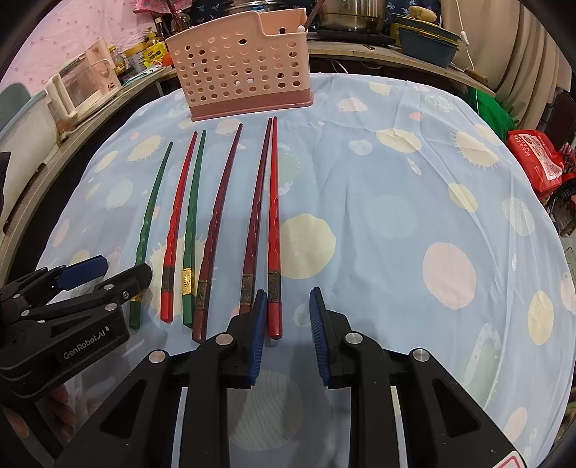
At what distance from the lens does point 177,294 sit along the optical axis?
0.134 m

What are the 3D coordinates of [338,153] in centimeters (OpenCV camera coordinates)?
(4.5, -8.1, 19.1)

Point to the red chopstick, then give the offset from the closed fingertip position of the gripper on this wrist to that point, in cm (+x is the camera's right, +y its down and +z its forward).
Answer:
(273, 223), offset (-1.2, -4.9, 2.6)

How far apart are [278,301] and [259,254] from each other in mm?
35

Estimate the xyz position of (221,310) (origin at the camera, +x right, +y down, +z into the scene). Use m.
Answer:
(-0.041, 0.042, 0.128)

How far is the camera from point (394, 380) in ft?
0.202

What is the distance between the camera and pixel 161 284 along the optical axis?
0.453ft

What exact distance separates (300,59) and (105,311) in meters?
0.304

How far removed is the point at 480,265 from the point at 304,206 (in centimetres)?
14.2

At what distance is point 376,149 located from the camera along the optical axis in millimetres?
190

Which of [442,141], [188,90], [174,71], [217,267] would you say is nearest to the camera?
[217,267]

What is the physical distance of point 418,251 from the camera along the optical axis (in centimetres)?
13.2

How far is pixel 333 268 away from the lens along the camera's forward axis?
0.437 feet

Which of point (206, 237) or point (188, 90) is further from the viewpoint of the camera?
point (188, 90)

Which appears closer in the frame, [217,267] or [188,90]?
[217,267]

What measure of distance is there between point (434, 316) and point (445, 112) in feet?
0.963

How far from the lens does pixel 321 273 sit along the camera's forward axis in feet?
0.435

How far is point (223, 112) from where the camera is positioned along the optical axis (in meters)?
0.268
